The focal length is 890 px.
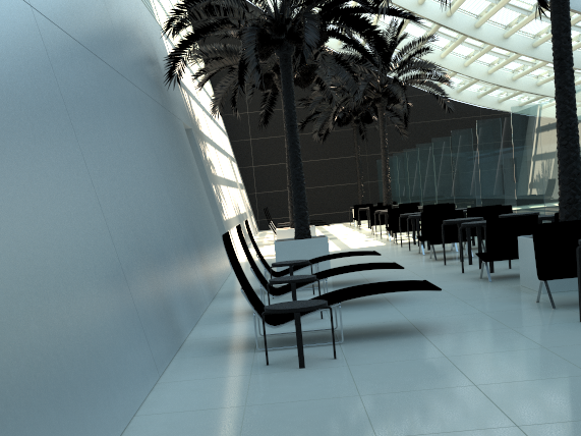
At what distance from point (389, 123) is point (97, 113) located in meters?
33.4

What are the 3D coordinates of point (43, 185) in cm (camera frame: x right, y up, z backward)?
(-165, 21, -592)

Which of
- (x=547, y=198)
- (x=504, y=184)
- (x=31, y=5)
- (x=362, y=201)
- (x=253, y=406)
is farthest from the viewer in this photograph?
(x=362, y=201)

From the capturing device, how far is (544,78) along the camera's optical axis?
33.9 m

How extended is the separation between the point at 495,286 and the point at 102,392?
741cm

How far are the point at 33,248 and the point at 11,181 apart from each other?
1.34 feet

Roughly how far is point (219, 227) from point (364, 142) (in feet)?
71.2

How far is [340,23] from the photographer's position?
1668 cm

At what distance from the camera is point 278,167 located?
4156cm

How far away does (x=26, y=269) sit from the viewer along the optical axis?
4.95 meters

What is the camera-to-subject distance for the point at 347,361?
7588mm

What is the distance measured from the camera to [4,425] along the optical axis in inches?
151

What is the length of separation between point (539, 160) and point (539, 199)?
69 centimetres

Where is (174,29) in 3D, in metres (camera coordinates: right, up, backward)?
(-2.13, 3.42, -16.66)

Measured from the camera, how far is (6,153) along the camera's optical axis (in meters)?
5.34

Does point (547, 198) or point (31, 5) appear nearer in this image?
point (31, 5)

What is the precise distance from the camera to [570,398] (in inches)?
222

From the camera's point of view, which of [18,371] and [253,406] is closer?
[18,371]

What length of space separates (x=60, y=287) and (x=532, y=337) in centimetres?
438

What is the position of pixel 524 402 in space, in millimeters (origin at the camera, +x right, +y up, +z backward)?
(1499, -1183, -5634)

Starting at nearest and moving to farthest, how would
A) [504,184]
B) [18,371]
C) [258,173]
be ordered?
[18,371] → [504,184] → [258,173]

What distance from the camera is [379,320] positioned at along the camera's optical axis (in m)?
9.81

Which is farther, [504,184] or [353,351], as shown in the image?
[504,184]
